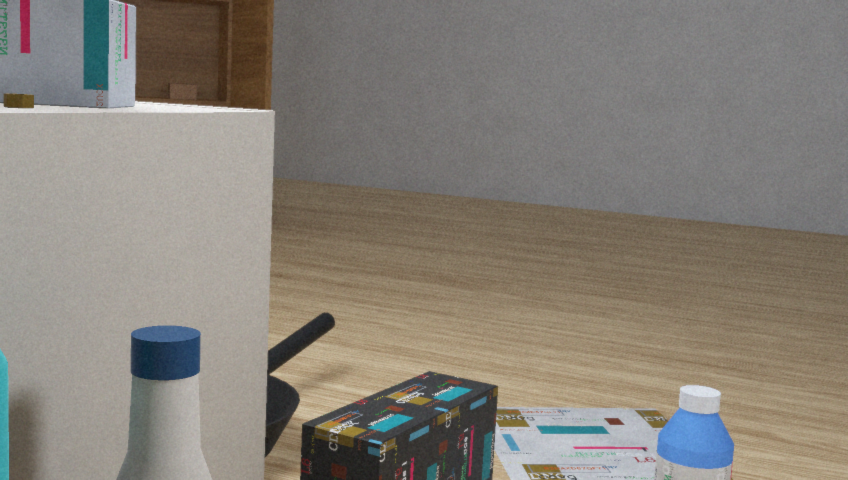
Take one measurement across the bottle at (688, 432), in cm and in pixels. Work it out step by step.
Actual size: about 5.0 cm
Edges: (659, 432), (727, 432)
Size in pixels = 727 - 659 = 68 px
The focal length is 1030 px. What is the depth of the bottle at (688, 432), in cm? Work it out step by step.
Depth = focal length * actual size / size in pixels = 1030 * 5.0 / 68 = 75.7 cm
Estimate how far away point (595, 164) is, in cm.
310.1
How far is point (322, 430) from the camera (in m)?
0.729
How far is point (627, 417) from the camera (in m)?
1.120
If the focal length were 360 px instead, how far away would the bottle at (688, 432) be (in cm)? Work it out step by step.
Depth = focal length * actual size / size in pixels = 360 * 5.0 / 68 = 26.5 cm
